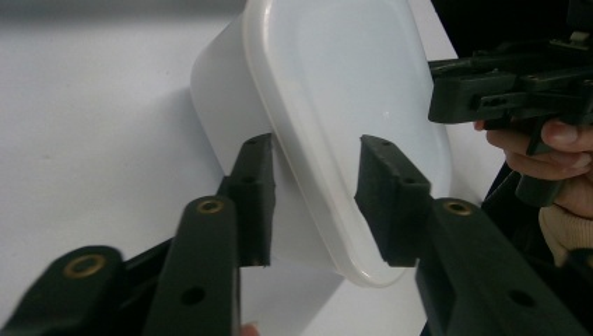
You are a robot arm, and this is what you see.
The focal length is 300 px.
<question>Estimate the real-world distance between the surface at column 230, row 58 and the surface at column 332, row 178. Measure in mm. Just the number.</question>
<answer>54</answer>
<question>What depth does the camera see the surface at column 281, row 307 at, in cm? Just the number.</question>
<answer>15.3</answer>
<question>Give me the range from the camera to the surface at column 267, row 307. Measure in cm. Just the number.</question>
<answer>14.8</answer>
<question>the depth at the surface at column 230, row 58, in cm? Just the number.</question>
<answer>10.4</answer>
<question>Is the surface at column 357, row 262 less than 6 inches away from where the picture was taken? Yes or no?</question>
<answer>yes</answer>
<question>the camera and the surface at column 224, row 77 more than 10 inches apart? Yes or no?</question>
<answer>no</answer>
